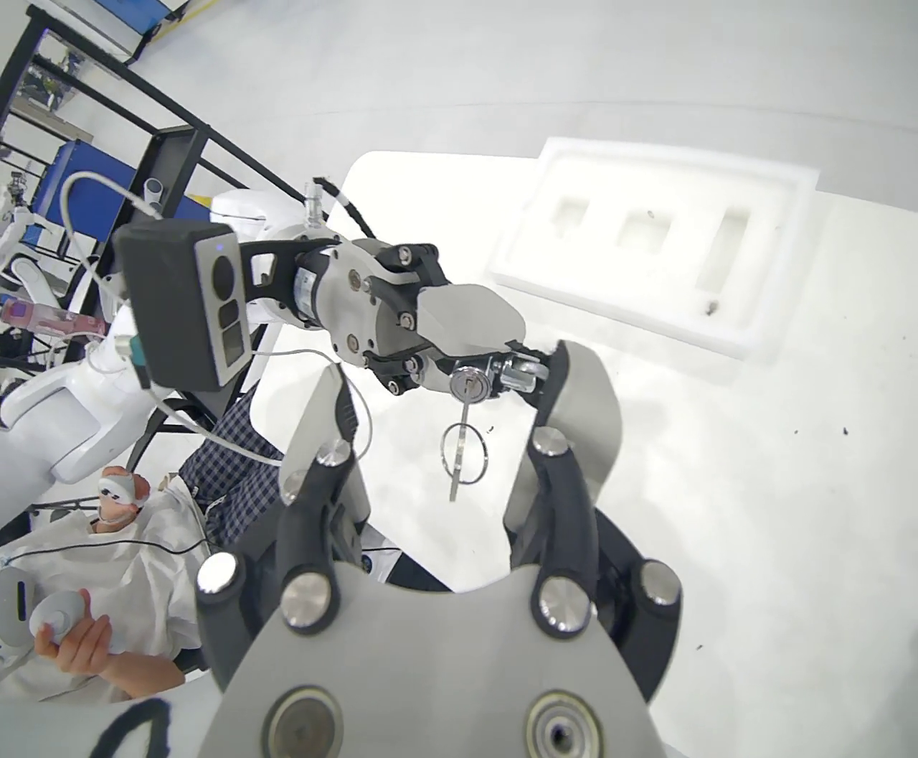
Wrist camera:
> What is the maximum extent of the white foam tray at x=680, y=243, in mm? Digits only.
302
